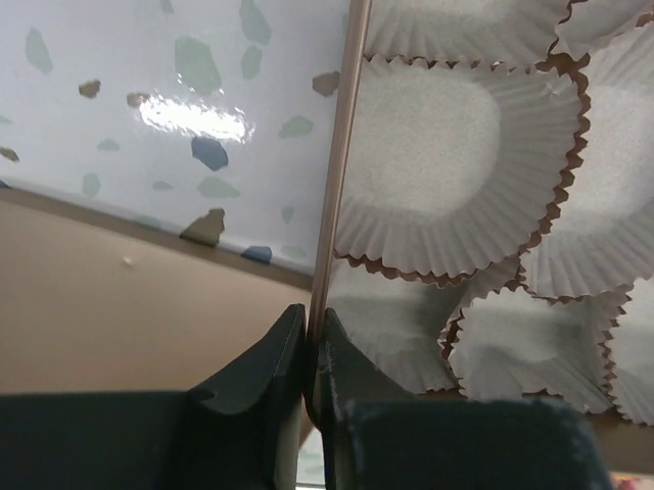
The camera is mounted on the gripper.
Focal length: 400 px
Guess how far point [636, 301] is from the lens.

18.5 cm

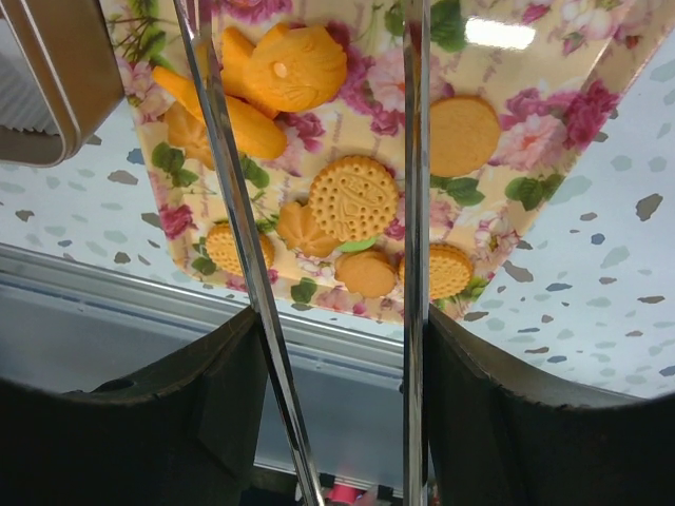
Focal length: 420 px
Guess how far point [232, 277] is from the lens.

31.2 cm

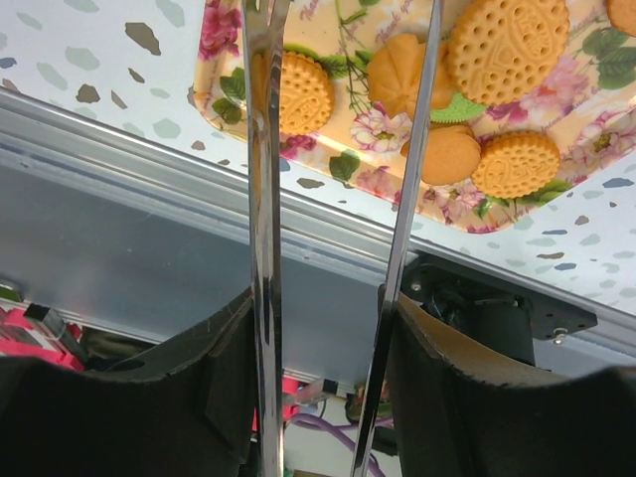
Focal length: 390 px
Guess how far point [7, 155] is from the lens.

30.5 cm

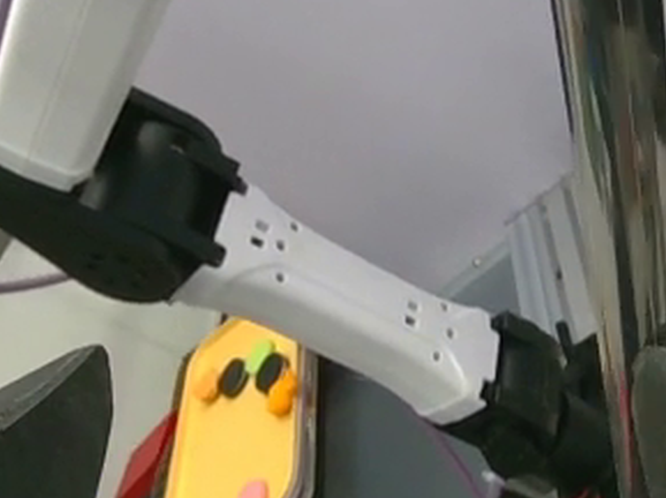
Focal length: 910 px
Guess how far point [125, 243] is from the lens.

41.9 cm

